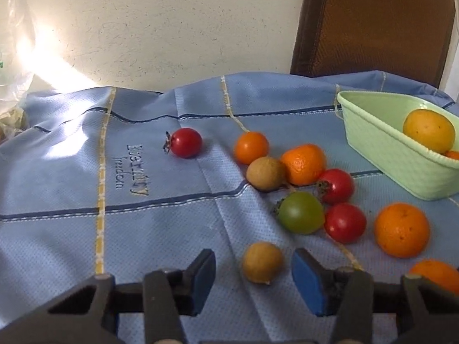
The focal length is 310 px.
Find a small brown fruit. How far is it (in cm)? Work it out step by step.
Pixel: (262, 261)
Edges: (247, 280), (276, 245)
Span in the image = sqrt((276 - 247)**2 + (280 - 245)**2) = 45 px
Physical span ~ 2.4 cm
Depth = focal length * physical span / span in the image = 310 * 2.4 / 45 = 16.5 cm
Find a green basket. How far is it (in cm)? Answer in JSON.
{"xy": [424, 174], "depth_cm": 23.7}
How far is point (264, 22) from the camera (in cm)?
40.6
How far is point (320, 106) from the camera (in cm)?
41.6
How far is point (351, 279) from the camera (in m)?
0.094
